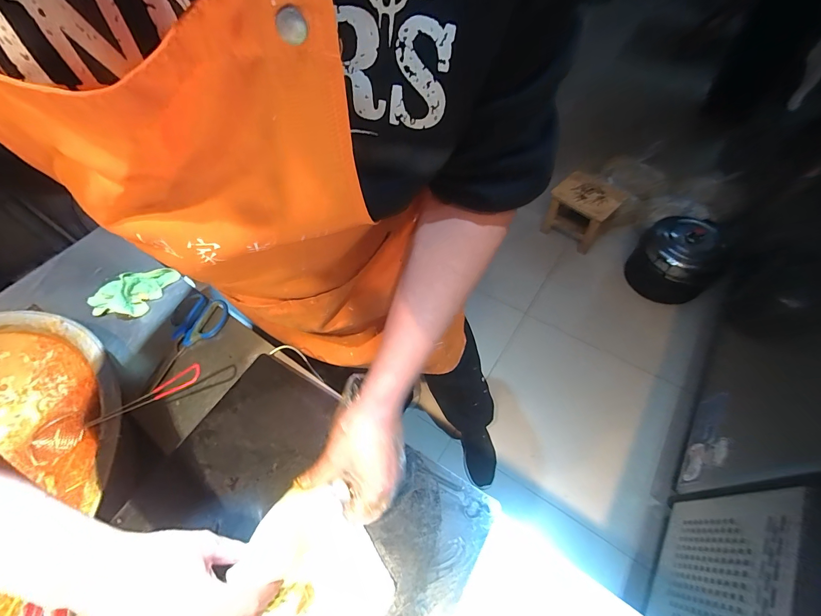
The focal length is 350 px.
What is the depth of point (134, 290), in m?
0.63
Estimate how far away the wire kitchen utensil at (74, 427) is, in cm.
47.0
